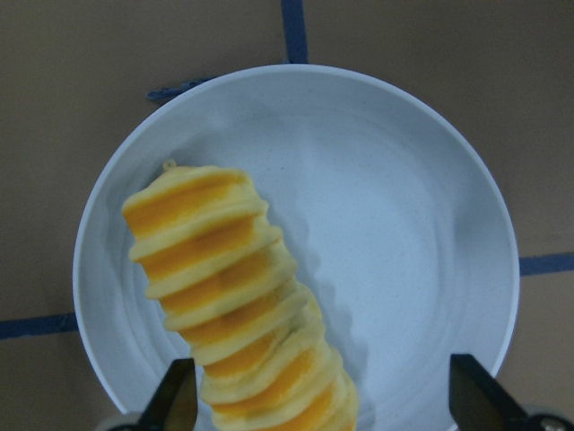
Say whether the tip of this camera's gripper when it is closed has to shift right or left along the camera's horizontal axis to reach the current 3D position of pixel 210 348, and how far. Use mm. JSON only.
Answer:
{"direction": "left", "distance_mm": 43}

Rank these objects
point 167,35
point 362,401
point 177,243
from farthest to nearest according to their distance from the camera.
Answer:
point 362,401 → point 167,35 → point 177,243

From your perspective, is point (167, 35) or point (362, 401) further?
point (362, 401)

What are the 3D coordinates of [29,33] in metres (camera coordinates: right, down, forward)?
(-0.124, -0.087, 0.197)

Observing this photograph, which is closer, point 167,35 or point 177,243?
point 177,243

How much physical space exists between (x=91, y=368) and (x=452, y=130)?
217 mm

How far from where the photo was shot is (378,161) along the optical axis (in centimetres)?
19.9

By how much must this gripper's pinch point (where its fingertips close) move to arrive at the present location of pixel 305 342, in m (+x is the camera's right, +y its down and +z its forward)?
(-0.005, -0.004, 0.016)

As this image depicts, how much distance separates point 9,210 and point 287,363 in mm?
160

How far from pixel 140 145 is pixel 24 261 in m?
0.099

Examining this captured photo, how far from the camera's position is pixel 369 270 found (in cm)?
21.0

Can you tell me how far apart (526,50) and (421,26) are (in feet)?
0.168

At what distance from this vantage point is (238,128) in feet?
0.633

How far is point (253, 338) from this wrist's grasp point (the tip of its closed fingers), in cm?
2.8

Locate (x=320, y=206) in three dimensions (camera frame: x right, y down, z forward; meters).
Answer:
(0.016, -0.005, 0.205)

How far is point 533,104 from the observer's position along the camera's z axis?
0.655 ft

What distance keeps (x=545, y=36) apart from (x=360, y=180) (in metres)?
0.109

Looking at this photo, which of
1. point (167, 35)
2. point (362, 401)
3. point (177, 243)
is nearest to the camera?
point (177, 243)

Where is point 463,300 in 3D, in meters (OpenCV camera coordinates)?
(0.084, 0.041, 0.201)

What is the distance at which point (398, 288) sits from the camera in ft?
0.694

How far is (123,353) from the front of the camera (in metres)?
0.202

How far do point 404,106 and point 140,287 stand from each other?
151 mm

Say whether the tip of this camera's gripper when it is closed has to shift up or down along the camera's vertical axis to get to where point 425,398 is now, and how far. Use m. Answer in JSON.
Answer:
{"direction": "down", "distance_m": 0.033}

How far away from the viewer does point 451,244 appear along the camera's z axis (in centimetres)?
20.0

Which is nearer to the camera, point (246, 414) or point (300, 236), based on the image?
point (246, 414)

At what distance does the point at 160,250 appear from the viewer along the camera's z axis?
0.527 feet

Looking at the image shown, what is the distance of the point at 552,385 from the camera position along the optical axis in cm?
22.3
